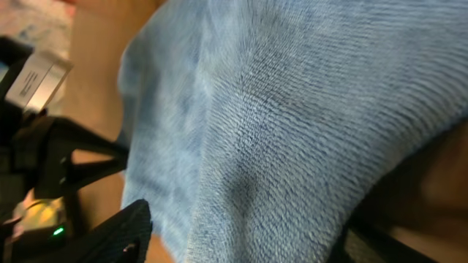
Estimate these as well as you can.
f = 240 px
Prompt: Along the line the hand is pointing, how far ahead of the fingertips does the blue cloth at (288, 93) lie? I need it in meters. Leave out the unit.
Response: 0.03

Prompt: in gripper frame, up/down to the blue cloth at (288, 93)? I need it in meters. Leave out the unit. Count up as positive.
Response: 0.04

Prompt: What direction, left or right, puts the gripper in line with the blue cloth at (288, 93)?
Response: right

